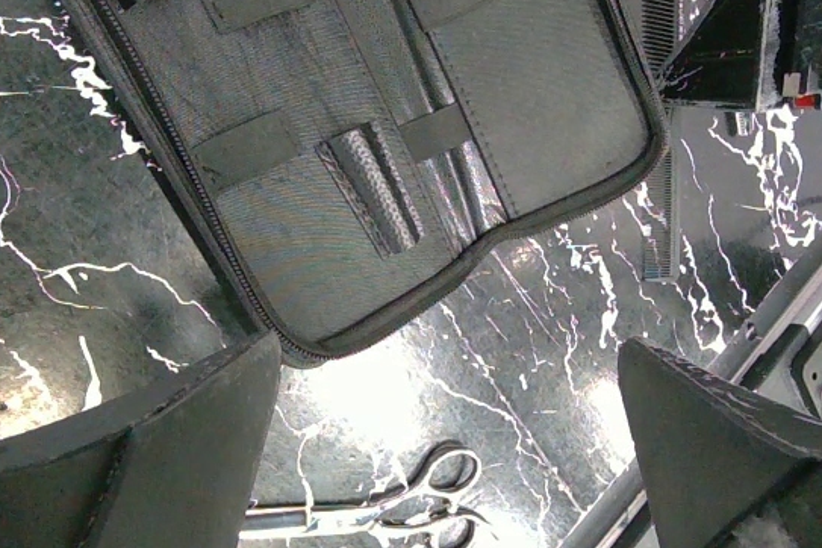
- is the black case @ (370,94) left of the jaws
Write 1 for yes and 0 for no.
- 1
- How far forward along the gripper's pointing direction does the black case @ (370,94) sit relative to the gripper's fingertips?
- Around 13.3 cm forward.
